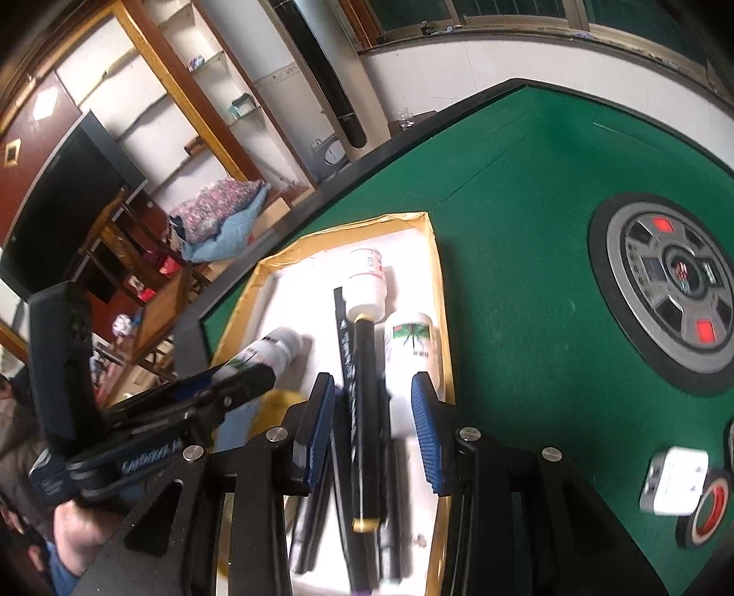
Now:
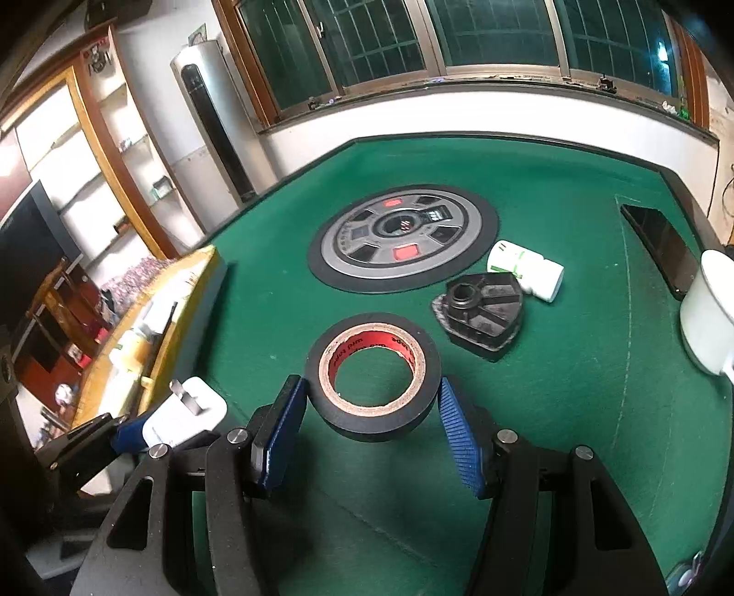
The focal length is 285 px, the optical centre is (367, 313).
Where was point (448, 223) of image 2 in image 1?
[723, 295]
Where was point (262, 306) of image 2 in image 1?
[559, 376]
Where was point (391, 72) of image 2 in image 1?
[521, 12]
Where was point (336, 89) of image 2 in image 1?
[457, 17]
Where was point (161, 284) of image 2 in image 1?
[298, 256]
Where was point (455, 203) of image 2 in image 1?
[718, 260]
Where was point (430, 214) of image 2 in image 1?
[706, 270]
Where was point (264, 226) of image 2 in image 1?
[471, 182]
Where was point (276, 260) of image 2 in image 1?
[545, 272]
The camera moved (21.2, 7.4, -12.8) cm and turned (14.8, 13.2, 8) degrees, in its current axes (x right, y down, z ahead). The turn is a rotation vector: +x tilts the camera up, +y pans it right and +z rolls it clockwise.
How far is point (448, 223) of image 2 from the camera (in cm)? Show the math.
Same point in image 1: (723, 295)
Lens distortion: too large to triangulate
Estimated depth: about 30.3 cm
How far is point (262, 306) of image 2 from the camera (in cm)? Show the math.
Same point in image 1: (559, 376)
Lens distortion: too large to triangulate
Estimated depth: about 29.4 cm
